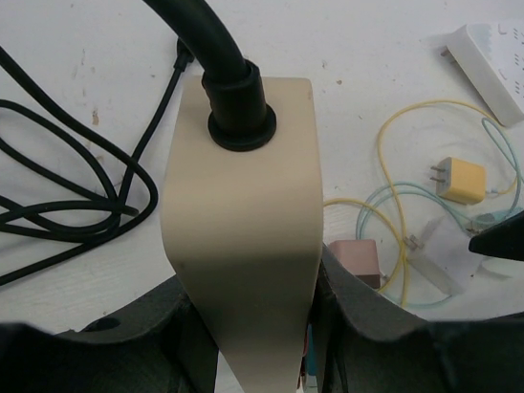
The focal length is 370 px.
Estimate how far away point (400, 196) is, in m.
0.396
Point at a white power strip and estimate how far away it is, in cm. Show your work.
Position in the image: (491, 52)
Edge pixels: (486, 23), (495, 115)
Size in pixels = sqrt((495 - 486)**2 + (115 - 23)**2) = 92 px
Real size ~ 11.1 cm
Distance from the camera = focal length * real size / size in pixels = 370 * 11.1 / 92 = 44.6 cm
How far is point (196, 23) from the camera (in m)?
0.064
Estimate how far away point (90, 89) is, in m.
0.347
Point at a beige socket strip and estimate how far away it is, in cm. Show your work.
Position in the image: (242, 212)
Edge pixels: (163, 241), (321, 242)
Size in pixels = sqrt((321 - 163)**2 + (242 - 241)**2) = 158 px
Real size ~ 3.1 cm
Distance from the camera = focal length * real size / size in pixels = 370 * 3.1 / 158 = 7.3 cm
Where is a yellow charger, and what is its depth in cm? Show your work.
Position in the image: (459, 178)
Edge pixels: (452, 201), (464, 160)
Size in pixels = sqrt((464 - 452)**2 + (201 - 160)**2) = 43 px
Real size ~ 4.5 cm
Distance from the camera = focal length * real size / size in pixels = 370 * 4.5 / 43 = 38.7 cm
